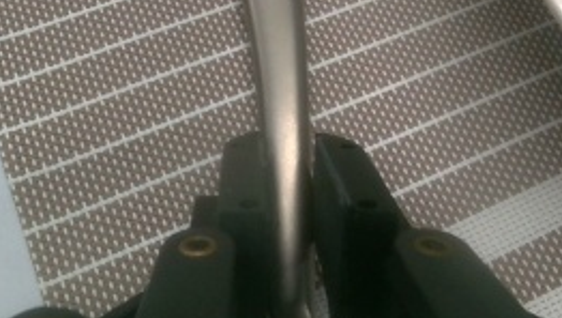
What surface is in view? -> It's a brown and white woven-looking surface with pale stripes.
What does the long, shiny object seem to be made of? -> Smooth, shiny metal
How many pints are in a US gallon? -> 8 pints
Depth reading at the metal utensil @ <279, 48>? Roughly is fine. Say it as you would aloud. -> One hundred twelve millimetres.
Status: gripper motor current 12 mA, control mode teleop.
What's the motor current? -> The gripper motor current is 12 mA.
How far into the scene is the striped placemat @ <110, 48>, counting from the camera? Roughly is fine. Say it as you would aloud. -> One hundred seventeen millimetres.
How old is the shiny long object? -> I can't tell its age from a photo.
